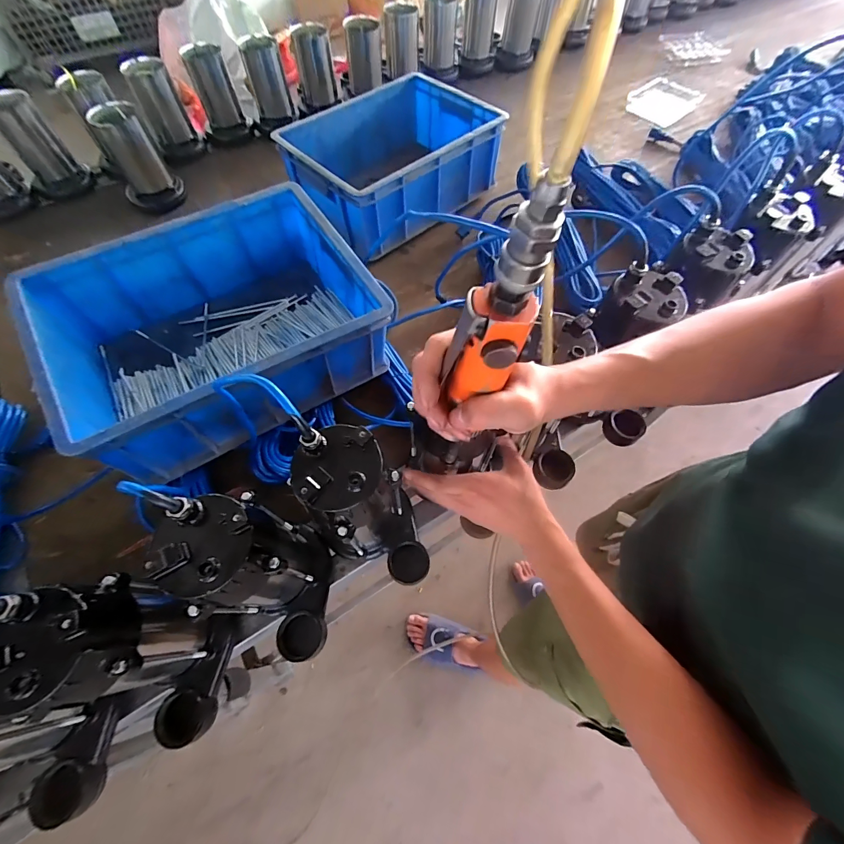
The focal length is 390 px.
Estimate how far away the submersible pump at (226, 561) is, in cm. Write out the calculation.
Opposite edges: (119, 490), (328, 590)
True span: about 24.0 cm
Span in pixels = sqrt((328 - 119)^2 + (590 - 490)^2) = 232 px
Distance from the camera = focal length * true span / span in pixels = 390 * 24.0 / 232 = 40.3 cm
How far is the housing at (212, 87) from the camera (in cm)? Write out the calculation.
Opposite edges: (198, 42), (235, 144)
True span: about 27.4 cm
Span in pixels = sqrt((235 - 198)^2 + (144 - 42)^2) = 109 px
Distance from the camera = focal length * true span / span in pixels = 390 * 27.4 / 109 = 98.0 cm
